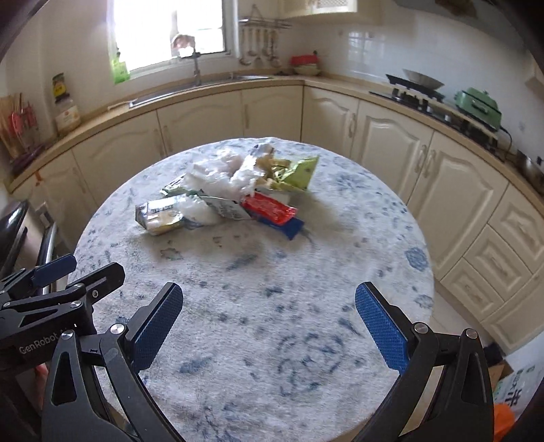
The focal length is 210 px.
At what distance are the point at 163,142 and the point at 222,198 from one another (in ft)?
2.563

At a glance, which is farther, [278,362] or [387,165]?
[387,165]

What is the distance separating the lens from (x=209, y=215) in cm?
25.8

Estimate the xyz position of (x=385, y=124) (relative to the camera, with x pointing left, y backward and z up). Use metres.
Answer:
(-0.548, -0.780, 0.455)

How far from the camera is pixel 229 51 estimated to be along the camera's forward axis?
3.934ft

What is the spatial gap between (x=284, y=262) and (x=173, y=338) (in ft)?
0.468

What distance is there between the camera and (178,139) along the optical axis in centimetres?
85.6

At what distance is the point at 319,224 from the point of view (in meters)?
0.269

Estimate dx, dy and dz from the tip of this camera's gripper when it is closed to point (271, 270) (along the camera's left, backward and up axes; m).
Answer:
(-0.004, -0.092, -0.014)

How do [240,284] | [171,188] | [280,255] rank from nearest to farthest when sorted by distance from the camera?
[240,284], [280,255], [171,188]

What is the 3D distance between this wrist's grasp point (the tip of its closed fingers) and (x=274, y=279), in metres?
0.087

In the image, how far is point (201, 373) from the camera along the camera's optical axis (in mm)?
142

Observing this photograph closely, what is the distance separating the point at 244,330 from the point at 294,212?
15.1cm

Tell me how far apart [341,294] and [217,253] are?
14.4 centimetres

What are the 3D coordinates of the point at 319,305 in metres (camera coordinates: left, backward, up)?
(-0.052, -0.191, -0.080)

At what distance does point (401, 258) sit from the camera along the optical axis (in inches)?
8.77

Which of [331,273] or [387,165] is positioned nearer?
[331,273]

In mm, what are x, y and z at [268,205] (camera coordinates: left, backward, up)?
(-2, -261, 22)

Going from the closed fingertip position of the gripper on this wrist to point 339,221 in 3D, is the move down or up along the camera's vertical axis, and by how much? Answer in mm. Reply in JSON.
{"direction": "up", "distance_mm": 39}

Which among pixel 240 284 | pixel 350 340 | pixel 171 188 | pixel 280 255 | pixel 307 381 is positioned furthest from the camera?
pixel 171 188

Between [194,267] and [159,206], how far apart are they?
10.5 centimetres

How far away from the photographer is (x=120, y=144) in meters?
0.699

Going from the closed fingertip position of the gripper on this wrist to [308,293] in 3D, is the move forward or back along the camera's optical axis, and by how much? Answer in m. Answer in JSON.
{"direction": "forward", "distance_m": 0.071}

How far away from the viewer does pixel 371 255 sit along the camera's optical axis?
0.230 meters

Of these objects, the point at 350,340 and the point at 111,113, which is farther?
the point at 111,113

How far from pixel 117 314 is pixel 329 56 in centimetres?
198.7

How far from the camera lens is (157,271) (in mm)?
218
